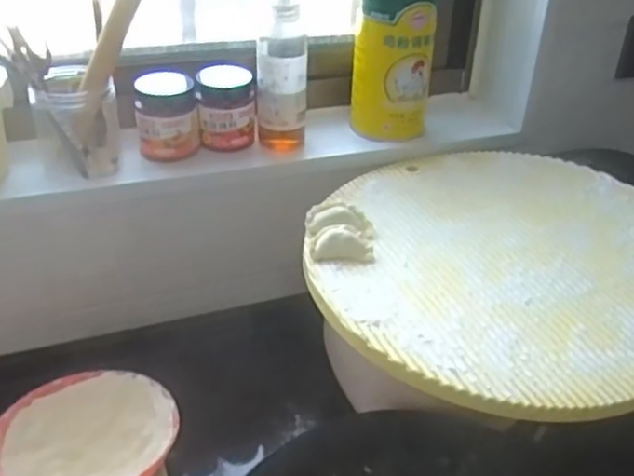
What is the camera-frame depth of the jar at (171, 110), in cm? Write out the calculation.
Edges: (167, 71), (167, 161)
Physical span across the line of sight ≈ 10.5 cm
Span in pixels = 161 − 71 = 90 px
Focal length ≈ 660 px
Distance = focal length × physical span / span in pixels = 660 × 10.5 / 90 = 77.0 cm
